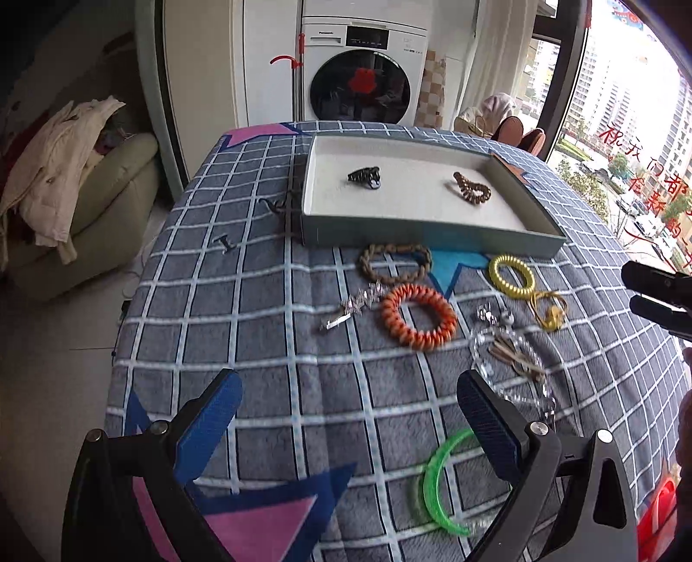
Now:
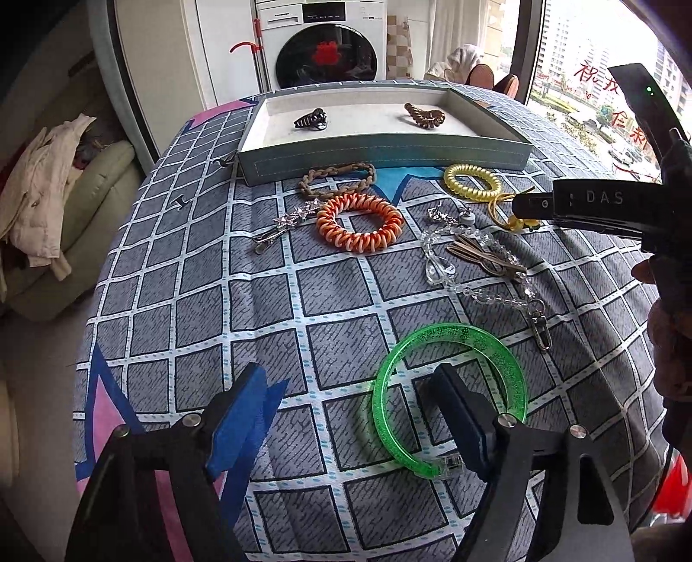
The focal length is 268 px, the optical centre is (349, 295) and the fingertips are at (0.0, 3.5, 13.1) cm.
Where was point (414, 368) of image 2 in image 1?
[456, 454]
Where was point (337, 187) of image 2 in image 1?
[396, 270]
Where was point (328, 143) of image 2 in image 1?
[393, 223]
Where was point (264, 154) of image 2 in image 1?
[329, 222]
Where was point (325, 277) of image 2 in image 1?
[388, 371]
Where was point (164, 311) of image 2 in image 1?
[219, 376]
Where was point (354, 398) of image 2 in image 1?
[409, 478]
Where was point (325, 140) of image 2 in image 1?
[390, 220]
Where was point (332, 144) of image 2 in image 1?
[396, 223]
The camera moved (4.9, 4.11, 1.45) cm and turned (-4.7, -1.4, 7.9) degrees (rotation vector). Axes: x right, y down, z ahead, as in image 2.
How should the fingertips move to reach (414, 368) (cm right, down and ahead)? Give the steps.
Match in image 1: (456, 454)
Lens distortion: too large to triangulate
Depth by eye: about 12.3 cm
Right of the camera: about 3.2 cm
Down from the camera: about 3.5 cm
Offset = (right, down, depth) - fingertips = (3.2, 3.5, 12.3) - (0.0, 3.5, 13.1) = (3.2, 0.0, -0.8) cm
Is that point where the fingertips would close? maybe
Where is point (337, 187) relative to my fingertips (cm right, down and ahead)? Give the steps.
Match in image 1: (396, 270)
Lens distortion: small
With the camera's turn undone = (396, 270) rotated by (4.7, 1.4, -7.9) degrees = (398, 241)
Shift in x = 398 - 337 = 61 px
Pixels from centre = 398 - 349 = 49 px
Depth = (focal length * move right - pixels from centre * move ahead) / shift = (268 * 4.9 - 49 * 1.45) / 61 = (1313.2 - 71.05) / 61 = 1242.15 / 61 = 20.4 cm
Right of the camera: about -1.0 cm
Down from the camera: about -8.7 cm
Offset = (right, down, depth) - fingertips = (-1.0, -8.7, 20.4) - (0.0, 3.5, 13.1) = (-1.0, -12.2, 7.3) cm
Is that point where the fingertips would close? no
